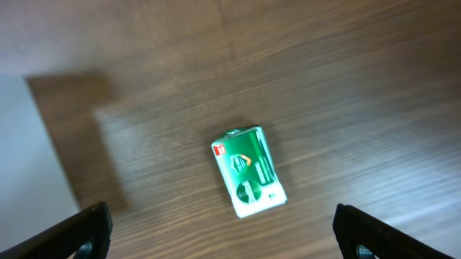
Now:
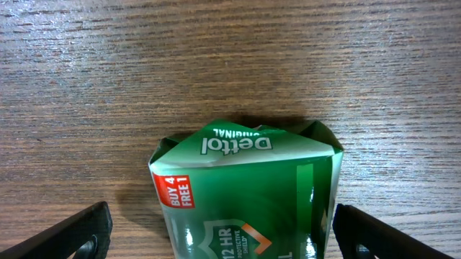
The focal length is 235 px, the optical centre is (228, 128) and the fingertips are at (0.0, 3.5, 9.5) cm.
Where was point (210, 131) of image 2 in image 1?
[226, 133]
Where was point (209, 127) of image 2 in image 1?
[226, 132]
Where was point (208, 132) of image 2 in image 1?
[226, 134]
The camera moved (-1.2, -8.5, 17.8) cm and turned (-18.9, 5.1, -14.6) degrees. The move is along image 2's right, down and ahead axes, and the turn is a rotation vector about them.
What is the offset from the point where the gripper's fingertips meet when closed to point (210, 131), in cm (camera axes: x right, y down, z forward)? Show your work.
In image 1: (226, 133)
Lens distortion: small
Without the rotation = (226, 133) rotated by (18.9, -5.1, 14.6) degrees = (213, 50)
Parallax in y = 50 - 131 = -81 px
Pixels from centre = 50 - 128 = -78 px
Depth = (focal length × move down - pixels from centre × move ahead) / parallax = (235 × (-8.5) - (-78) × 17.8) / (-81) = (-1997.5 - (-1388.4)) / (-81) = -609.1 / (-81) = 7.5 cm
Right of the camera = (x - centre x) × depth / focal length = (210 - 228) × 7.5 / 235 = -0.6 cm
Down from the camera = (y - centre y) × depth / focal length = (131 - 128) × 7.5 / 235 = 0.1 cm
From the fingertips = (right, down, depth) - fingertips = (-0.6, 0.1, 7.5) - (0.0, 3.5, 9.5) = (-0.6, -3.4, -2.0) cm
Would closing now pinch that exact spot? no
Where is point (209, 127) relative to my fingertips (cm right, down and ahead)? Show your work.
In image 1: (226, 132)
Lens distortion: small
Without the rotation = (226, 132) rotated by (18.9, -5.1, 14.6) degrees = (214, 49)
Parallax in y = 49 - 127 = -78 px
Pixels from centre = 49 - 128 = -79 px
Depth = (focal length × move down - pixels from centre × move ahead) / parallax = (235 × (-8.5) - (-79) × 17.8) / (-78) = (-1997.5 - (-1406.2)) / (-78) = -591.3 / (-78) = 7.6 cm
Right of the camera = (x - centre x) × depth / focal length = (209 - 228) × 7.6 / 235 = -0.6 cm
Down from the camera = (y - centre y) × depth / focal length = (127 - 128) × 7.6 / 235 = 0.0 cm
From the fingertips = (right, down, depth) - fingertips = (-0.6, 0.0, 7.6) - (0.0, 3.5, 9.5) = (-0.6, -3.5, -1.9) cm
Would closing now pinch that exact spot? no
